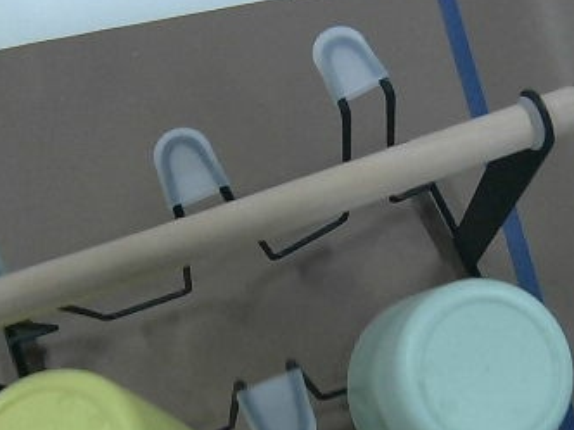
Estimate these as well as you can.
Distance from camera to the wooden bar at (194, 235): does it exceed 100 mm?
Yes.
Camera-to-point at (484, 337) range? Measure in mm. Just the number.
248
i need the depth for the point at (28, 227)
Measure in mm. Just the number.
437
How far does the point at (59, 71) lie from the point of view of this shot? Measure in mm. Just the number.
464
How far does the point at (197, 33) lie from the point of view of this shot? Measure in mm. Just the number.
467
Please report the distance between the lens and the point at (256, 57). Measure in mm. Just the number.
460
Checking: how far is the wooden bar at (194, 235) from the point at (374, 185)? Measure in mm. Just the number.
56
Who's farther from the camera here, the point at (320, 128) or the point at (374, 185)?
point at (320, 128)
